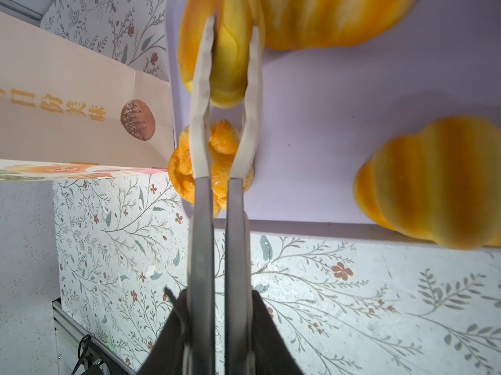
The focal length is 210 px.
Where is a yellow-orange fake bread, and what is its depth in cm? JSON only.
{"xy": [439, 185], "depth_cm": 10.4}
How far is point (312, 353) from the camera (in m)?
0.194
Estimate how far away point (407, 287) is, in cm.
15.2
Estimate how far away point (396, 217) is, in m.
0.123
